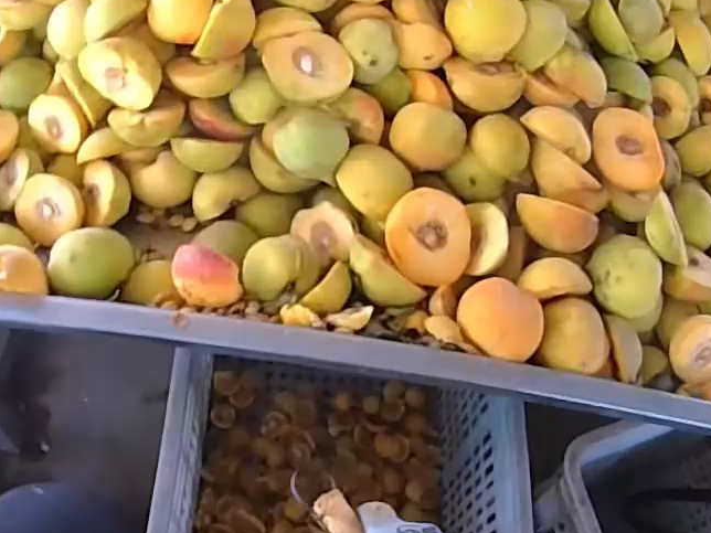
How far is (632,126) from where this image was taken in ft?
1.784

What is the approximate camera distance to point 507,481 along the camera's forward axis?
62.9 centimetres

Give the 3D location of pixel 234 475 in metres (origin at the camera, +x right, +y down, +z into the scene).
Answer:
(-0.147, 0.260, 0.809)

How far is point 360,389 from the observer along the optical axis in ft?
2.993

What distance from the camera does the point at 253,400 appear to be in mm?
873

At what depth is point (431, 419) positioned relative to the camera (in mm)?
881

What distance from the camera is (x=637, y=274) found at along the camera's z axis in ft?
1.676

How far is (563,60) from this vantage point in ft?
1.722

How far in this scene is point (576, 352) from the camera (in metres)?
0.494

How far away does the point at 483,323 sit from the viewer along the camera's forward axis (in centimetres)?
49.4
